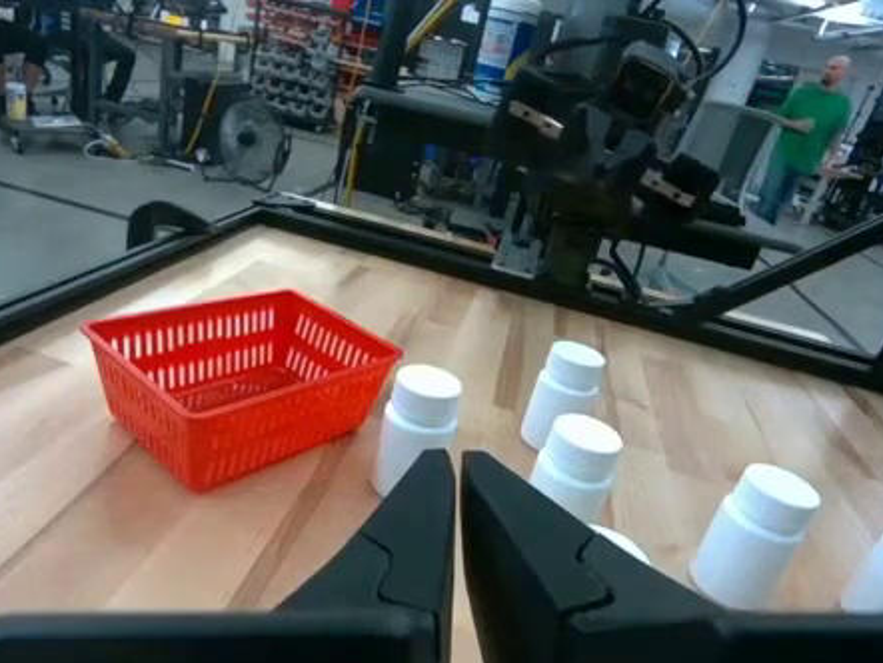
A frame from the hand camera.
Which way should the camera pan to push the red basket near [240, 378] out of the frame as quickly as possible: left or right?
Answer: Right.
Which image half, left or right, should the arm drop a lid in so it is on the other side from the red basket near [240, 378]?
Answer: Right.
When packing a bag, which of the white cap near [426, 386] or the red basket near [240, 378] is the less bulky item to fit in?
Answer: The white cap.
